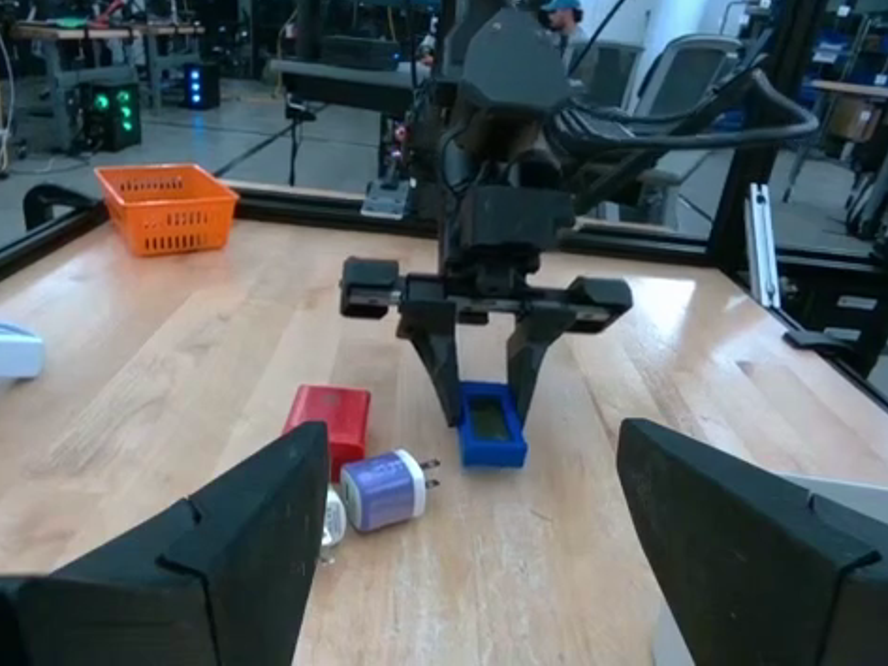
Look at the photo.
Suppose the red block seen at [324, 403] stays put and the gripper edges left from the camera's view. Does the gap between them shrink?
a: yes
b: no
a: yes
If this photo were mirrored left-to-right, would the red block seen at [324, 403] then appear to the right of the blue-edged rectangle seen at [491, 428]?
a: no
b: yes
b: yes
